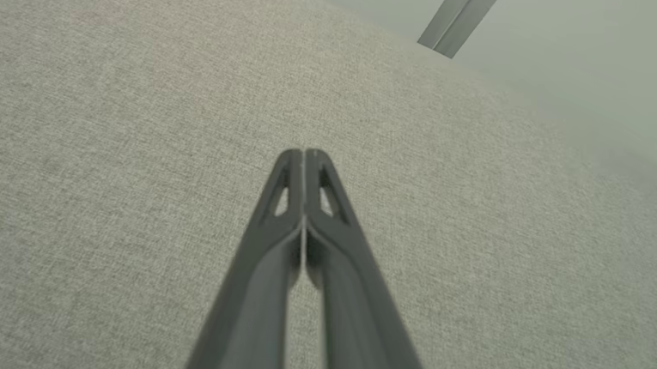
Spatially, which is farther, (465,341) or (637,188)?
(637,188)

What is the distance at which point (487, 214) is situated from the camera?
0.279 meters

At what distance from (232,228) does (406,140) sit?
0.149 meters

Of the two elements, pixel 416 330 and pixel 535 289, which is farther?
pixel 535 289

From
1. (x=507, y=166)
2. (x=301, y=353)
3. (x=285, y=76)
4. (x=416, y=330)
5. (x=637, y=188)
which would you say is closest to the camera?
(x=301, y=353)

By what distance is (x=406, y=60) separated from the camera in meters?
0.392

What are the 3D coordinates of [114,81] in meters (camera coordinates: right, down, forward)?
(-0.118, -0.056, 0.216)

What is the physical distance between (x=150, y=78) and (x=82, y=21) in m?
0.064

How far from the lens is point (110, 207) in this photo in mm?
176

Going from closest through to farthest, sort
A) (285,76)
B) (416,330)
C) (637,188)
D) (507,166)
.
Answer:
1. (416,330)
2. (285,76)
3. (507,166)
4. (637,188)

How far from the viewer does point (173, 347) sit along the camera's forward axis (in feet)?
0.520

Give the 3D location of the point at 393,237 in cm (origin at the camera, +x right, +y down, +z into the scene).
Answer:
(3.5, 2.8, 23.4)

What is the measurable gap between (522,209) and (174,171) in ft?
0.757

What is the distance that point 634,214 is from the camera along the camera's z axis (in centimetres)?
37.1

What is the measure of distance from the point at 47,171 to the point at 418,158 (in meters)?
0.216

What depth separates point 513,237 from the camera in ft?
0.906

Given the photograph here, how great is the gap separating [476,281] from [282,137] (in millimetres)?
133

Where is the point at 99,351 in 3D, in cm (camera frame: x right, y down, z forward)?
(-8.2, 6.0, 14.8)

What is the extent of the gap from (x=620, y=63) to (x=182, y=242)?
85.3 cm

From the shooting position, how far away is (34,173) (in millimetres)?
169

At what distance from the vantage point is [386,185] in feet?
0.838

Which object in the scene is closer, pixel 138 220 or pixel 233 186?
pixel 138 220

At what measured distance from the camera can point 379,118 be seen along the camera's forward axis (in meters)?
0.298
